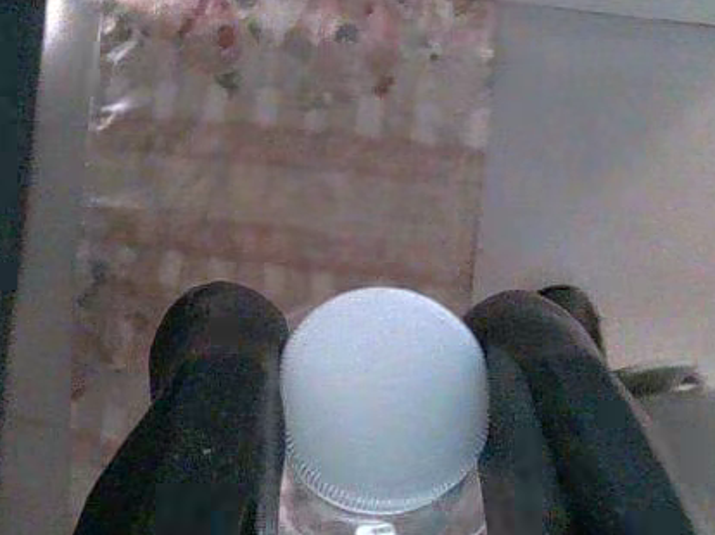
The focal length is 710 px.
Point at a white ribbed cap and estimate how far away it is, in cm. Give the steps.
Location: (384, 371)
Edges: (384, 289), (384, 513)
Span in pixels = 513 - 289 = 224 px
Actual span: about 2.8 cm
Depth = focal length * actual span / span in pixels = 710 * 2.8 / 224 = 8.9 cm
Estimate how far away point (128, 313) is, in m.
0.722
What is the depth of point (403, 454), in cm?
8.6
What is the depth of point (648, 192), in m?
0.621
